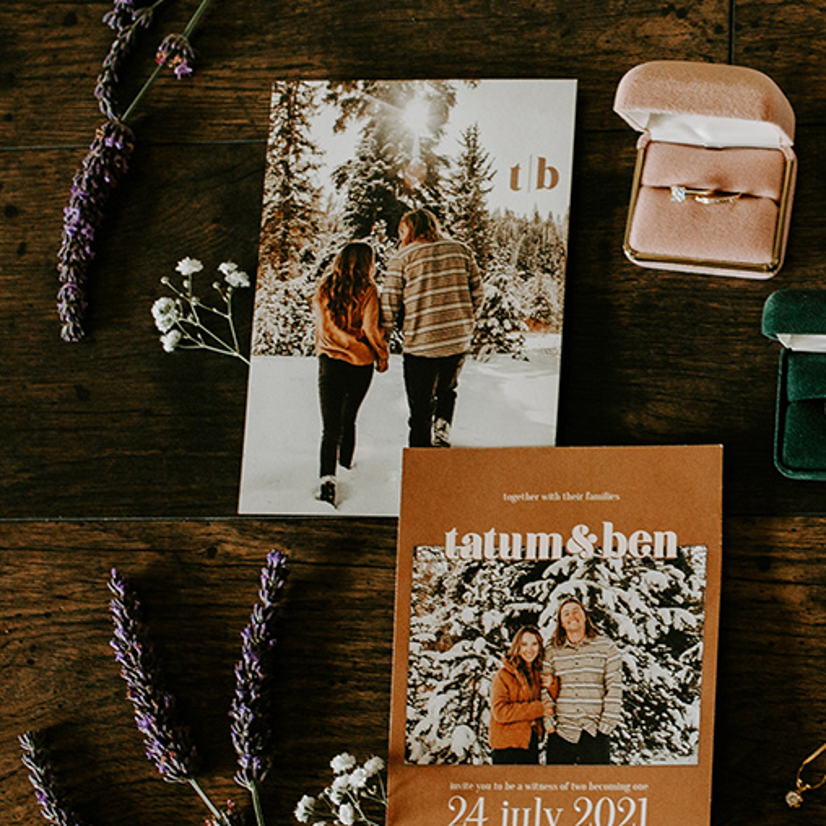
**What's the depth to the photo of couple in snow @ (405, 282)? Give it in m. Digits only.**
0.619

**Depth to the lavender sprig @ (257, 677), please. Give it in m. Digits only.**
0.590

**What's the camera depth reading for the open ring box lid @ (709, 160)? Give it in m. Digits only.**
0.602

**depth from camera for the spot at pixel (649, 464)
Give it in m. Digits only.**
0.595

**Tell me how far into the scene the spot at pixel (194, 469) sits, measured from the camera. Give it in m. Digits only.**
0.621

**What depth would a depth sensor at the camera report for the spot at pixel (418, 771)? Give it in m. Digits only.**
0.589

**Tell me the distance between the camera and the spot at pixel (122, 132). Give it in m. Digits only.**
0.640

